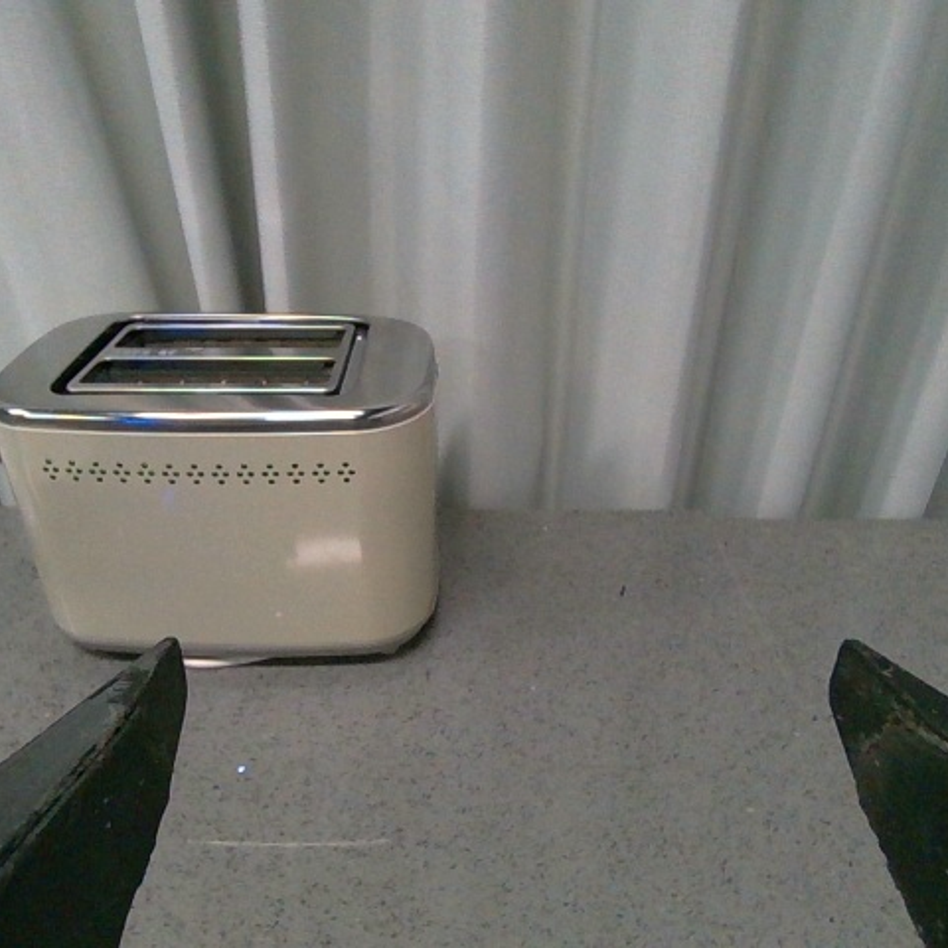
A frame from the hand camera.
How far away along the pointing direction is the toaster from the gripper fingertips? Reply in plain English.
=> 29.0 centimetres forward.
